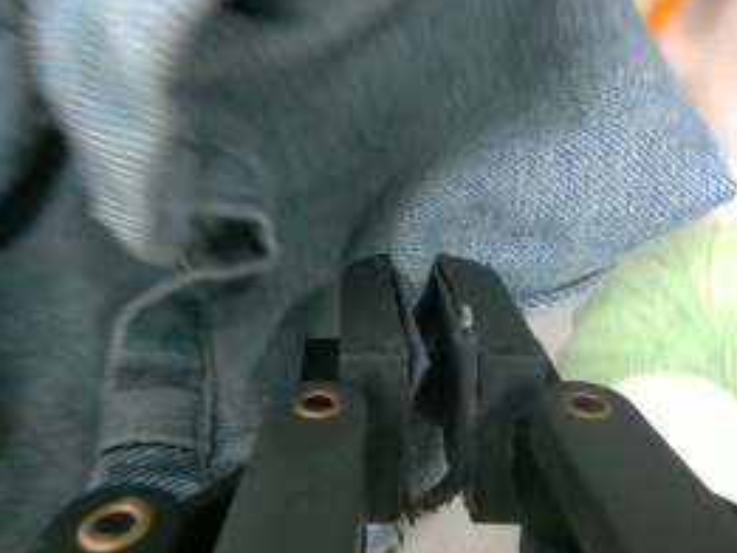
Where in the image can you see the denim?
[444, 167]

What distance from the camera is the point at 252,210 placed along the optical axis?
0.347 feet

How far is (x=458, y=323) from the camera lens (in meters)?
0.09

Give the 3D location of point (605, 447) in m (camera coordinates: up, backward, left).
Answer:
(-0.018, -0.064, -0.025)

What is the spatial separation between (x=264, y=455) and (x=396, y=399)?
0.073 ft

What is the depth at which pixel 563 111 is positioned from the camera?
4.42 inches

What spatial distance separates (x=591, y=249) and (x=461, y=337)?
0.150 ft

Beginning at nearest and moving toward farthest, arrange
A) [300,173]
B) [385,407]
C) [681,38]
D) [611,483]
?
[611,483] < [385,407] < [300,173] < [681,38]

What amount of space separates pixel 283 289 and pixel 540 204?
0.170 ft

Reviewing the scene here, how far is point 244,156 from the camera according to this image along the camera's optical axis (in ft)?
0.34

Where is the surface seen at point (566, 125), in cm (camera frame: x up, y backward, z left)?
(2.8, -11.1, -3.6)

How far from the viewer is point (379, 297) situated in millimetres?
94

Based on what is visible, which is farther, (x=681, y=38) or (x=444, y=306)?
(x=681, y=38)

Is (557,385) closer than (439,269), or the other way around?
(557,385)

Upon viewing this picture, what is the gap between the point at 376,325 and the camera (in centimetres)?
8.6

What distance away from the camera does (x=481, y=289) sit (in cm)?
9.5

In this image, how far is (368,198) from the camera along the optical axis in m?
0.12

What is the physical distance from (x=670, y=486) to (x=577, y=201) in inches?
2.55
